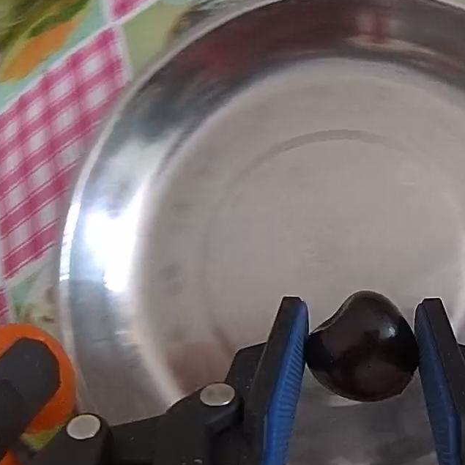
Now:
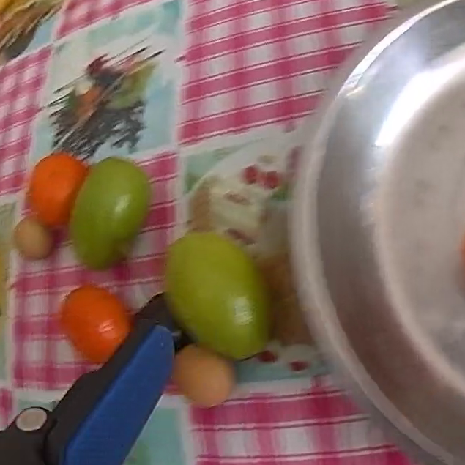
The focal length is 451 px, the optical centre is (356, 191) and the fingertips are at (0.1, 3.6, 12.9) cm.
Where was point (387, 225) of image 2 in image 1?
[144, 320]
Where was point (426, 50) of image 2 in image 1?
[146, 131]
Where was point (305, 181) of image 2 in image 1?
[61, 306]
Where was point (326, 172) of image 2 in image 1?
[75, 293]
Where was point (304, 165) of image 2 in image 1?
[59, 292]
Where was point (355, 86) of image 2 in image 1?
[83, 199]
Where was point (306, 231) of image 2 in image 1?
[70, 353]
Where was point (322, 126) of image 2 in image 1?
[63, 249]
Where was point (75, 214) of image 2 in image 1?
out of view
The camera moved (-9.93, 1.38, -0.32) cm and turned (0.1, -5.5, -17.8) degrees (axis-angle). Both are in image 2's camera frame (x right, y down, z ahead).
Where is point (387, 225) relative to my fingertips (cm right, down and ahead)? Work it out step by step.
Match in image 1: (144, 320)
Lens distortion: too large to triangulate
Depth ≈ 19.0 cm
Right of the camera = (x − centre x) × depth ÷ focal length = (387 − 356) × 19.0 ÷ 451 = 1.3 cm
Down from the camera = (y − centre y) × depth ÷ focal length = (225 − 191) × 19.0 ÷ 451 = 1.4 cm
From the fingertips = (right, down, depth) − fingertips = (1.3, 1.4, 19.0) − (0.1, 3.6, 12.9) = (1.2, -2.2, 6.1) cm
Between the fingers? no
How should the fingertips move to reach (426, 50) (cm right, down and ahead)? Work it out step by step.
Match in image 1: (146, 131)
Lens distortion: too large to triangulate
Depth ≈ 20.1 cm
Right of the camera ≈ 3.3 cm
Down from the camera ≈ -6.6 cm
From the fingertips = (right, down, depth) − fingertips = (3.3, -6.6, 20.1) − (0.1, 3.6, 12.9) = (3.2, -10.2, 7.2) cm
Between the fingers? no
